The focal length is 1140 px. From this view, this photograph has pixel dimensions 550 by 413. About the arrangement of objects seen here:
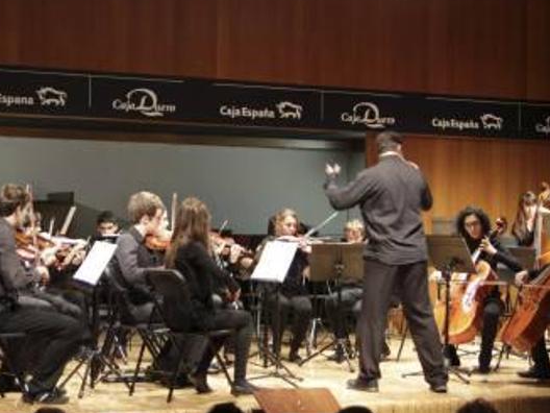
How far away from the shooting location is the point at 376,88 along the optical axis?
1343 centimetres

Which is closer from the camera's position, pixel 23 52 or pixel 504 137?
pixel 23 52

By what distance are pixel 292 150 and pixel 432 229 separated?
7.98 ft

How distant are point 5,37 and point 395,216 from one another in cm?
576

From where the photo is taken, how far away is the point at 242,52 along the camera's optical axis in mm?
12742

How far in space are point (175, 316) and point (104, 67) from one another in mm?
5195

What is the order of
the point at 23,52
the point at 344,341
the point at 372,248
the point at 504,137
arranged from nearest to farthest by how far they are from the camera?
the point at 372,248 → the point at 344,341 → the point at 23,52 → the point at 504,137

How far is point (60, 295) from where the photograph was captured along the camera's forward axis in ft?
29.1

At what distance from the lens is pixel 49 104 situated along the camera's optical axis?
38.5 ft

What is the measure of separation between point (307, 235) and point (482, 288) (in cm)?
177

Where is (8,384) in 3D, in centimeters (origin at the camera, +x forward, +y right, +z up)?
(772, -182, -122)

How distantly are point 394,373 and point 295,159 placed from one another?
643cm

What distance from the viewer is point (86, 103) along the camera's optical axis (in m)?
11.9

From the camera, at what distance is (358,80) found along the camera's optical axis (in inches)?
525

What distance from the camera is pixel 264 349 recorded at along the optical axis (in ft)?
30.0

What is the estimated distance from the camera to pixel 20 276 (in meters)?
7.06

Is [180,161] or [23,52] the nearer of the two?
[23,52]

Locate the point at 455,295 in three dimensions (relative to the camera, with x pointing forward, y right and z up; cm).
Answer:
(939, 148, -73)

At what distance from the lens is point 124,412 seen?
6.81m

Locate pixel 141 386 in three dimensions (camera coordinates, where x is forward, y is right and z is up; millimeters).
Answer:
(8065, -952, -1279)

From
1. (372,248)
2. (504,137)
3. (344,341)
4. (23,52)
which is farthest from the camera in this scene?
(504,137)

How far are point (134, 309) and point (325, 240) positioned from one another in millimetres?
3104

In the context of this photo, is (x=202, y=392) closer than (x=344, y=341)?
Yes
